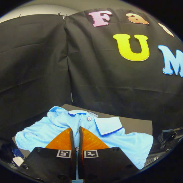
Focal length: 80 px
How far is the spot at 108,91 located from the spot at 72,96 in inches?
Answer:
approximately 15.6 inches
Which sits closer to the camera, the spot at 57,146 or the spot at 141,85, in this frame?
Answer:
the spot at 57,146
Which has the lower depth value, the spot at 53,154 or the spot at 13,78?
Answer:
the spot at 53,154
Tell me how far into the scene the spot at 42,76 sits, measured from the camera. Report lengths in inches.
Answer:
approximately 23.5 inches
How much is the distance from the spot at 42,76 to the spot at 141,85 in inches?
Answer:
approximately 34.0 inches
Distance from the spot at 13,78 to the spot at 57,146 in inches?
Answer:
approximately 26.1 inches
